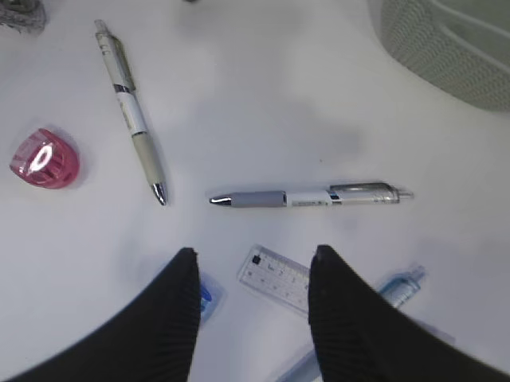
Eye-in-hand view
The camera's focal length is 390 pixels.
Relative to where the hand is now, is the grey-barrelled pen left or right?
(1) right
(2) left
(1) right

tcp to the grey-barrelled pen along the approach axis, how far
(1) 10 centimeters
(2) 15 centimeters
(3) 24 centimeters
(2) 15 centimeters

